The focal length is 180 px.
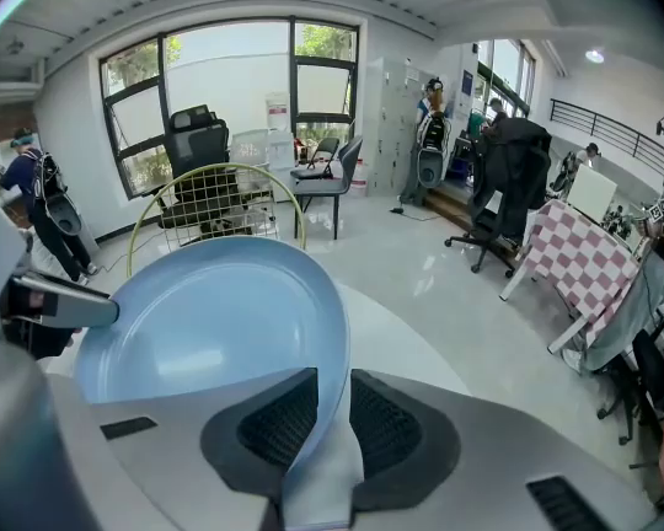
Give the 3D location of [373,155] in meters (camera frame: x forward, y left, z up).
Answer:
(2.315, -0.548, 1.481)

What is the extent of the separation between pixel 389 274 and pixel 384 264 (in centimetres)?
11.2

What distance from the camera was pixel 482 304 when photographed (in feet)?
3.406

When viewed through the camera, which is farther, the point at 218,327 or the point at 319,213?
the point at 319,213

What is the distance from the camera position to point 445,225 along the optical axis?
76.76 inches

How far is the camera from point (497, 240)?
148.9cm

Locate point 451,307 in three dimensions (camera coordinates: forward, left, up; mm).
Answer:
(1025, -743, -253)

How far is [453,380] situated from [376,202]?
2.523m

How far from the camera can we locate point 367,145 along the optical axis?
7.781 feet

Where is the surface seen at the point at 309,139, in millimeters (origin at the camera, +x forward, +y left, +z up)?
(2604, 344, 1942)

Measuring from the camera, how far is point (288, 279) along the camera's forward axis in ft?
0.520

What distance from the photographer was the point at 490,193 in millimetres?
1091

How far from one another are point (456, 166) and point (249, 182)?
3665mm

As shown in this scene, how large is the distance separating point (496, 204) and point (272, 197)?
236.3 centimetres

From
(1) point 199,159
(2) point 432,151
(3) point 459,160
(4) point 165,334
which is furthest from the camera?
(3) point 459,160

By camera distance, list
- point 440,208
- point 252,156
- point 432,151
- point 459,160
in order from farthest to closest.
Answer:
point 459,160
point 440,208
point 432,151
point 252,156

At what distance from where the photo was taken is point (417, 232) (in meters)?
1.765

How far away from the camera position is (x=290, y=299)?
150mm

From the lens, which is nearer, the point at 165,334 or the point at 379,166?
the point at 165,334

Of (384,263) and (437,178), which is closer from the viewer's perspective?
(384,263)

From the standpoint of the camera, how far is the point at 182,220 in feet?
3.378

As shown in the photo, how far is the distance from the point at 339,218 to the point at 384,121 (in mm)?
1461

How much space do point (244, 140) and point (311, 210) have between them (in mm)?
1043
